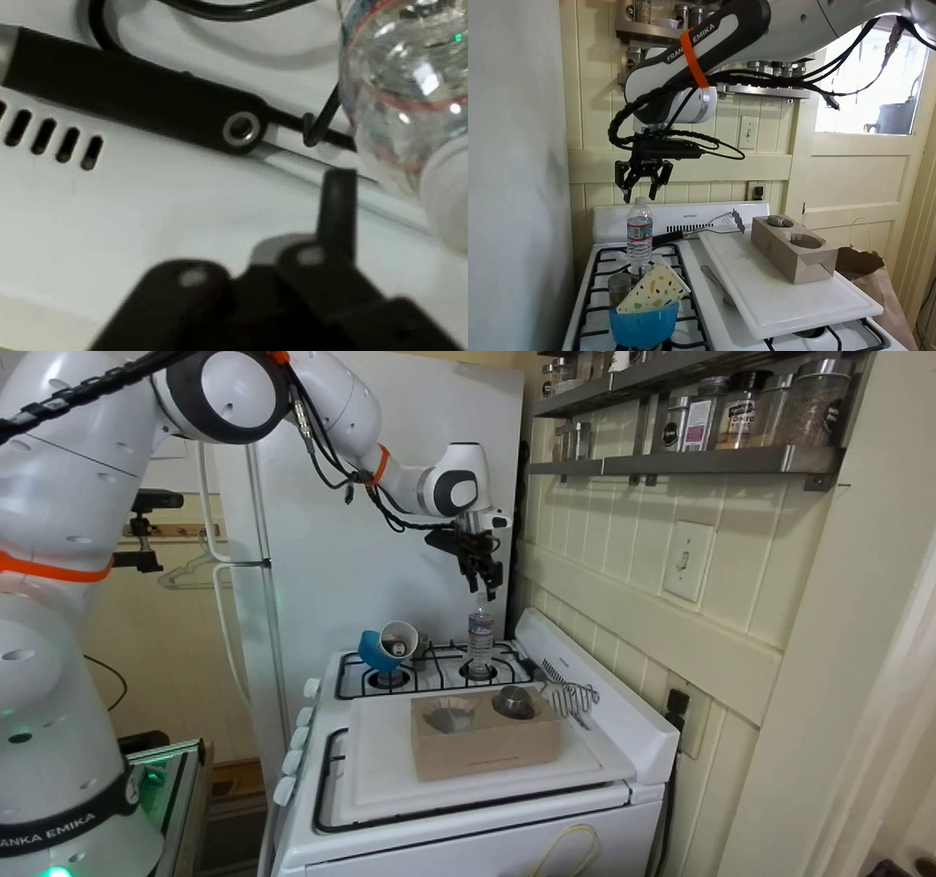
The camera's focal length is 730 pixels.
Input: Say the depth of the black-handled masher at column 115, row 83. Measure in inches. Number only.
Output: 13.1
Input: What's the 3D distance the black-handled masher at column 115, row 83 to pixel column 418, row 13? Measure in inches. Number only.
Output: 7.0
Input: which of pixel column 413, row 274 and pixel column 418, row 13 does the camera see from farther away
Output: pixel column 413, row 274
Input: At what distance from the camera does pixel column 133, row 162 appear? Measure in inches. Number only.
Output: 13.7
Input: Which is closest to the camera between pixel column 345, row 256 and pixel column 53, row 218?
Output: pixel column 345, row 256
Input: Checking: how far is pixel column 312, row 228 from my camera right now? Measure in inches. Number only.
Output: 14.3
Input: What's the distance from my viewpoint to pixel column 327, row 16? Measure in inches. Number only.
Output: 13.7
